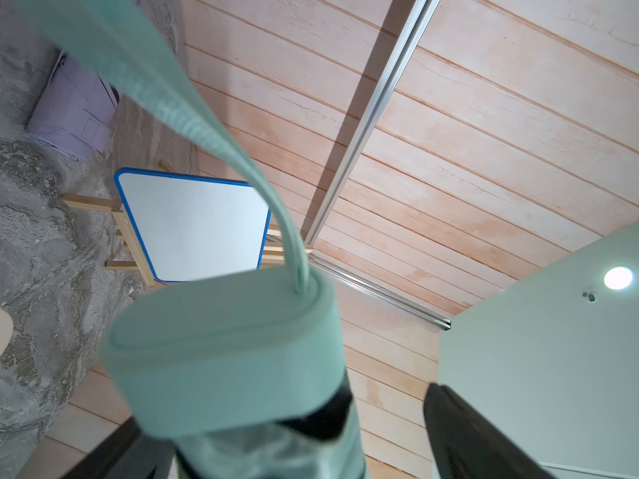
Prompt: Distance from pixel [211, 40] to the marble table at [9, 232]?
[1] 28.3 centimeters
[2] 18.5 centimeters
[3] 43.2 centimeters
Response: 3

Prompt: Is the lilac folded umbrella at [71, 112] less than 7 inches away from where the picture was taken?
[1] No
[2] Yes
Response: 1

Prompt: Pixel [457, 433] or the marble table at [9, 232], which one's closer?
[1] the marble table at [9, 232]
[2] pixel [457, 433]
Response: 2

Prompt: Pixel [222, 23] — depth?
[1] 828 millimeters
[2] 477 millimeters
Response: 2

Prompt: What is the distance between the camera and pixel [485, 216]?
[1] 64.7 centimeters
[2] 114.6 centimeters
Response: 1

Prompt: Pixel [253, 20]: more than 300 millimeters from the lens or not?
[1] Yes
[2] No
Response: 1

